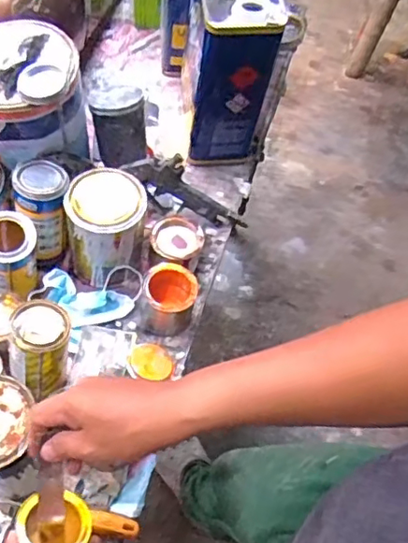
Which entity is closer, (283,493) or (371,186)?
(283,493)

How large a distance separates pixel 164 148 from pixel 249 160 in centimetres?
14.3

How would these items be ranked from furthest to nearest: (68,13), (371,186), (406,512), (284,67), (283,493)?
(371,186)
(284,67)
(68,13)
(283,493)
(406,512)

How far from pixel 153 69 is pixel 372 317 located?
0.827 metres

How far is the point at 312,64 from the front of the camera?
2.363m

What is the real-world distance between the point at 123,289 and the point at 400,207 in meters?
1.383

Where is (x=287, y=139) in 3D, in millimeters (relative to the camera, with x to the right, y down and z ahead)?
(267, -437, 2069)

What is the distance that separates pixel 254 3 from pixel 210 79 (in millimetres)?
109

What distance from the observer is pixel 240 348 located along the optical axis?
5.396ft

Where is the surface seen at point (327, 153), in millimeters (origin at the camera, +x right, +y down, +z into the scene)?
(397, -384, 2062)

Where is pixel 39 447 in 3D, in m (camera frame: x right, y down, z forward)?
(-0.141, 0.152, 0.475)

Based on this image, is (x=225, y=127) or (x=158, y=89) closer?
(x=225, y=127)

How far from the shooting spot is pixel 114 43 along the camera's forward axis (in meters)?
1.135

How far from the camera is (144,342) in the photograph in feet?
2.594

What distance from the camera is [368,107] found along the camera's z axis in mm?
2234

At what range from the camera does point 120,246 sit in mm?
766

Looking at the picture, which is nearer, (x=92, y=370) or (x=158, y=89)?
(x=92, y=370)

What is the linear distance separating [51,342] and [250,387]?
0.293m

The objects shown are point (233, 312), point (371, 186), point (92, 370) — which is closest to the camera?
point (92, 370)

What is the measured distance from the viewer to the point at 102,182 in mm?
771

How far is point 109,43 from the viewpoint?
3.700ft

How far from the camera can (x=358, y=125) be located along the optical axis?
7.129ft

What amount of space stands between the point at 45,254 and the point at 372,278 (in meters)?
1.215
